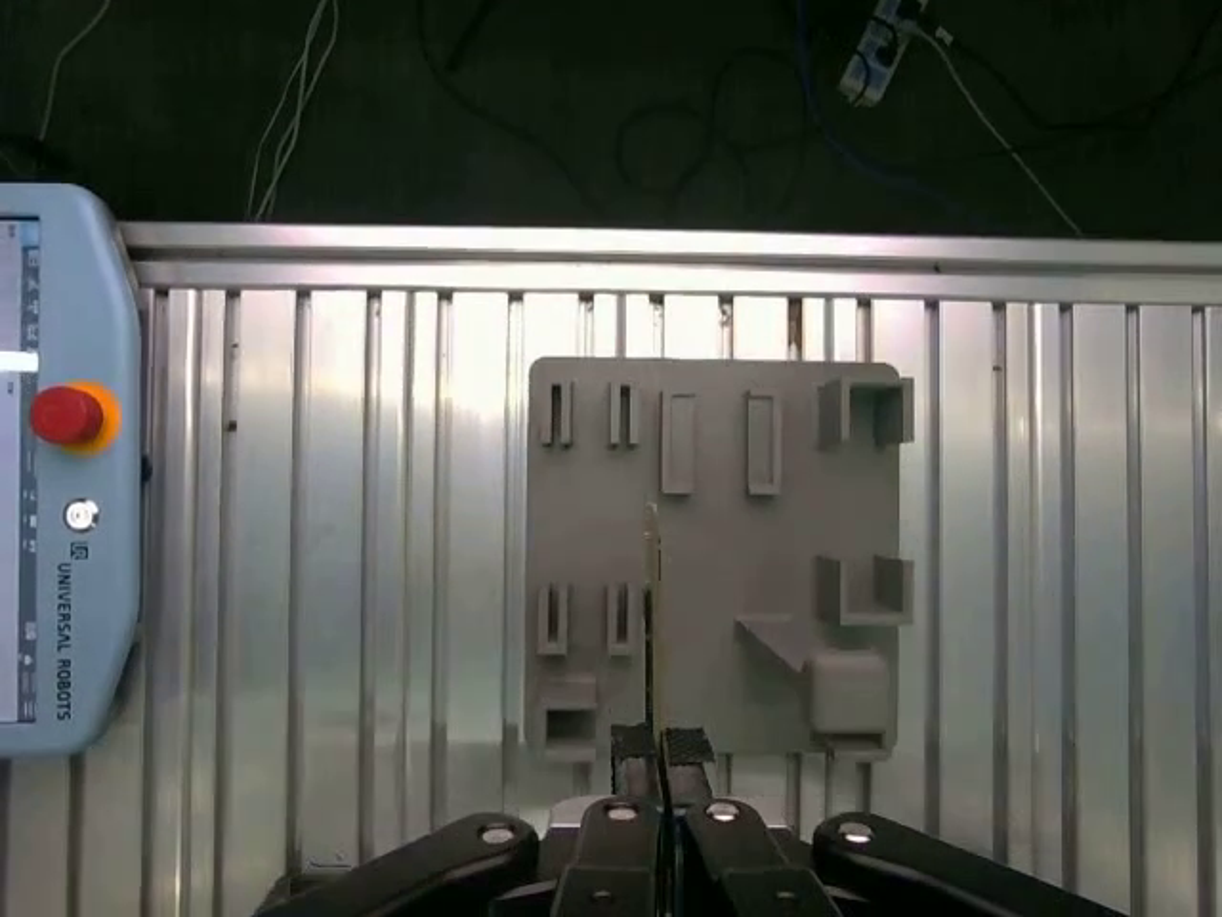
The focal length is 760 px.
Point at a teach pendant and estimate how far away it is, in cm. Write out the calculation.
Location: (67, 480)
Edge pixels: (71, 186), (71, 751)
Apparent span = 751 − 186 = 565 px
Actual span ≈ 29.2 cm
Distance = focal length × actual span / apparent span = 760 × 29.2 / 565 = 39.3 cm
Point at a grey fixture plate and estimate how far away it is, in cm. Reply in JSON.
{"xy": [764, 554], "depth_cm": 41.9}
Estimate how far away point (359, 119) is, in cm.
126.3
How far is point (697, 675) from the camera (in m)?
0.418
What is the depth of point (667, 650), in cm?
41.0
